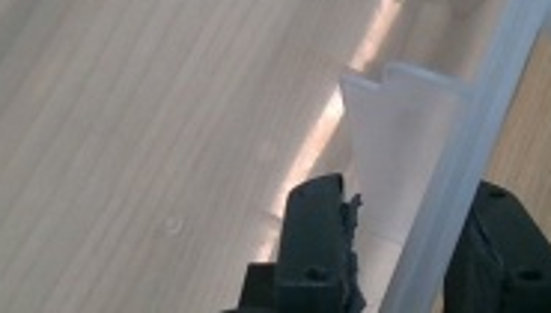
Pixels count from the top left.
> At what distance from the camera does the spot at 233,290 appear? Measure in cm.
Around 17.8 cm
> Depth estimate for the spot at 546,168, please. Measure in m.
Around 0.175 m
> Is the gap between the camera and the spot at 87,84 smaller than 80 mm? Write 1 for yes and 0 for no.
0
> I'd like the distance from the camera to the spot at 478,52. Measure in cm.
Around 19.0 cm
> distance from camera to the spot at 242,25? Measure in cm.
Around 20.6 cm
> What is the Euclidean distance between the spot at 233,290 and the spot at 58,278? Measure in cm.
Around 5.1 cm
